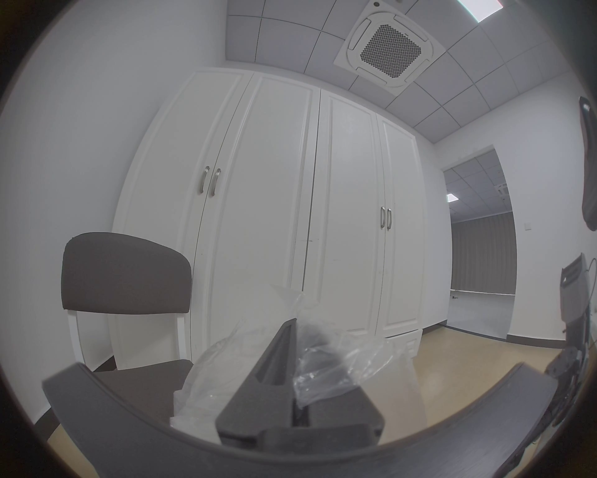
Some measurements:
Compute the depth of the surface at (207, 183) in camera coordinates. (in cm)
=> 52.9 cm
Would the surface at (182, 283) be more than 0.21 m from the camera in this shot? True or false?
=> True
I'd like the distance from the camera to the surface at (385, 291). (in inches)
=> 27.6 in
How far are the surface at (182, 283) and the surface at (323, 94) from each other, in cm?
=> 113.6 cm
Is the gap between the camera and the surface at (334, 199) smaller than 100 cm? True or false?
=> True
